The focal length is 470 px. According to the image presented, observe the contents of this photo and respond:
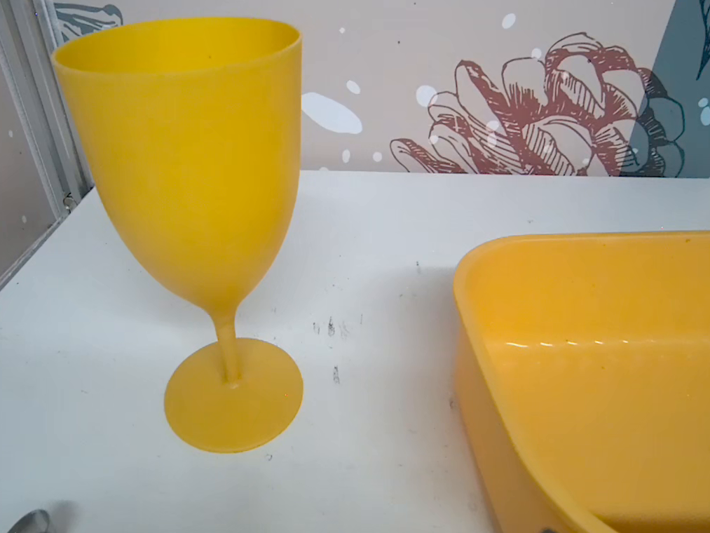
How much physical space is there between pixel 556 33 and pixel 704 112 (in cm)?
15.6

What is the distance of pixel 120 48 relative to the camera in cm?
17.3

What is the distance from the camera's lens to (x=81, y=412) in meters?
0.229

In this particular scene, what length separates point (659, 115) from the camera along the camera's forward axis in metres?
0.475

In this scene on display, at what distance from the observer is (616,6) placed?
0.429m

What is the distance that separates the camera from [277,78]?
5.63 inches

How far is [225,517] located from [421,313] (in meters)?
0.166

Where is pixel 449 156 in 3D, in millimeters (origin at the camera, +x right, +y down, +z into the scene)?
(88, -100, 485)

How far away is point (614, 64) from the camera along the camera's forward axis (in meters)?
0.451

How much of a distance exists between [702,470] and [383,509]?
0.473ft

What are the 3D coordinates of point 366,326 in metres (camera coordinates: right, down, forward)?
(0.005, 0.035, 0.295)

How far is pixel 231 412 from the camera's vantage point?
234 millimetres

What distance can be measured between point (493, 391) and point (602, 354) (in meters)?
0.137

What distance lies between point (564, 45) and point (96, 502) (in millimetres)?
471

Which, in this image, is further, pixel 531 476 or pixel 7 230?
pixel 7 230

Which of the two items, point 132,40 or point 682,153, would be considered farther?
point 682,153

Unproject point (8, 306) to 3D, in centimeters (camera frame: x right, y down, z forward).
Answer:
(-23.5, 2.5, 28.8)

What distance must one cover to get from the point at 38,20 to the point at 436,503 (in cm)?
47.0

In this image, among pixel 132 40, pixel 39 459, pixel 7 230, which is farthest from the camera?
pixel 7 230

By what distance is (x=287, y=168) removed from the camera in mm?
166

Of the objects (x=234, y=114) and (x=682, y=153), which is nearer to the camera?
(x=234, y=114)

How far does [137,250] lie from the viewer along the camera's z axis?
0.164 metres

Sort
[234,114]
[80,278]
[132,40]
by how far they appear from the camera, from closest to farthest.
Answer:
[234,114] → [132,40] → [80,278]
